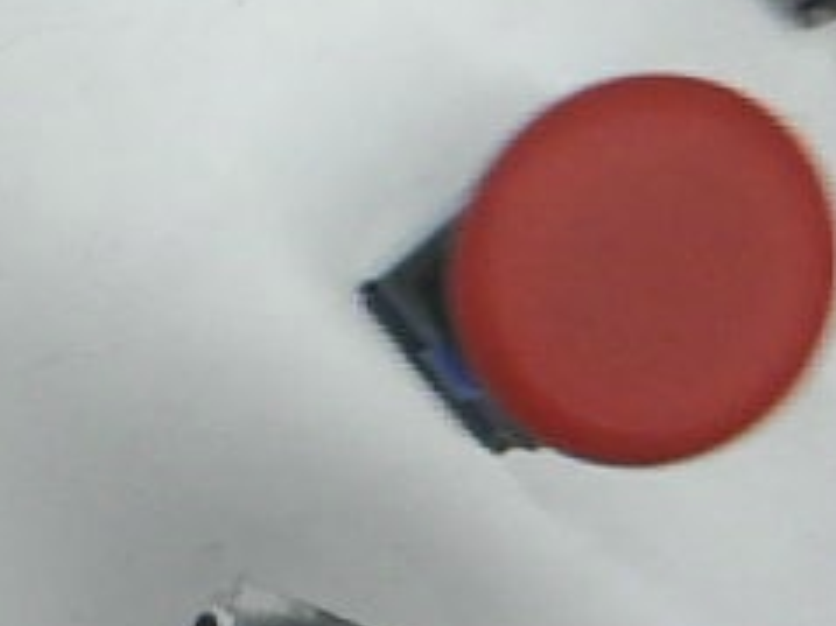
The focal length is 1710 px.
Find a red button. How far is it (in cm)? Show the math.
Location: (645, 246)
Edge pixels: (507, 409), (786, 129)
Span in pixels = sqrt((786 - 507)^2 + (409 - 129)^2) = 395 px
Actual span ≈ 3.7 cm
Distance from the camera = focal length * actual span / span in pixels = 1710 * 3.7 / 395 = 16.0 cm
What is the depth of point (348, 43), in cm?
22.8
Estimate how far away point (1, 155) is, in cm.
22.5
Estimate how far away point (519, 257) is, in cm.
15.6
